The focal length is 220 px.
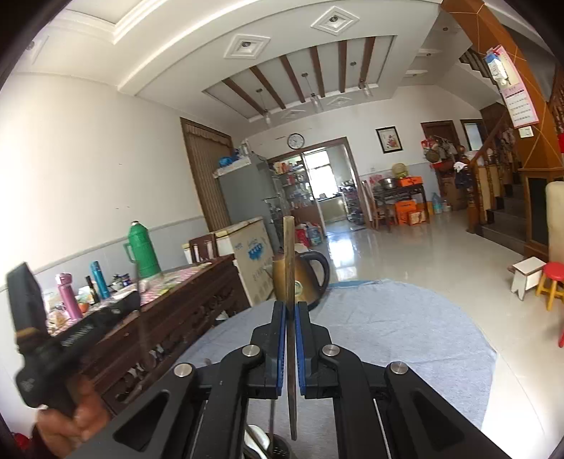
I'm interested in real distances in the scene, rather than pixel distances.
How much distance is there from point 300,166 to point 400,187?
2.266 m

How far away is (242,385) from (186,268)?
1240 mm

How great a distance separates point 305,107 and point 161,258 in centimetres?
383.4

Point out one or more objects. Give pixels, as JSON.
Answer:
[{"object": "bamboo chopstick", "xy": [288, 247]}]

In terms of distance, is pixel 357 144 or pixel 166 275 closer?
pixel 166 275

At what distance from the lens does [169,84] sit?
193.0 cm

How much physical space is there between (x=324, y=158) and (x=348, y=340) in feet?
15.751

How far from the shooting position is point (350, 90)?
3545mm

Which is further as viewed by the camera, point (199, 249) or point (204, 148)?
point (204, 148)

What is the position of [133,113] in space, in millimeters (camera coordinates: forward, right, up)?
(1766, -1631, 1322)

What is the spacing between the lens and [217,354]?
23.63 inches

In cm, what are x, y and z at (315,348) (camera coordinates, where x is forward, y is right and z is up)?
(7.9, 1.3, -4.7)

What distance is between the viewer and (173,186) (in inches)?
91.04

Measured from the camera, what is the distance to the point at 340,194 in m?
4.962

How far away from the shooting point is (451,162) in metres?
3.759

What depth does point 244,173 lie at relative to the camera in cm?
319.5

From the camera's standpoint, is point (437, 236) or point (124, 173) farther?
point (437, 236)

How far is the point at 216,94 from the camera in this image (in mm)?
2694
